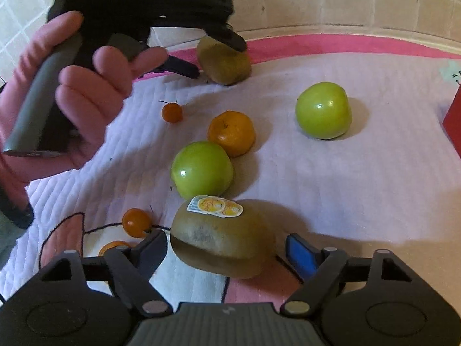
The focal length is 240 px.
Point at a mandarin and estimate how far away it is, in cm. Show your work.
Position in the image: (231, 133)
Endpoints: (214, 117), (251, 147)
Apparent size = sqrt((251 - 214)^2 + (147 - 117)^2) = 48 px
Real size ≈ 4.1 cm
Distance = focal length * real size / apparent size = 240 * 4.1 / 48 = 20.5 cm
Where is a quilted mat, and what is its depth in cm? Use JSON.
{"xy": [340, 175], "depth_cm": 18.3}
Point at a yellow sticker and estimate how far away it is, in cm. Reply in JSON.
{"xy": [213, 205], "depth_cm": 14.2}
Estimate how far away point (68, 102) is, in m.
0.117
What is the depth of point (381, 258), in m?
0.073
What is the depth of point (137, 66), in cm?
15.8
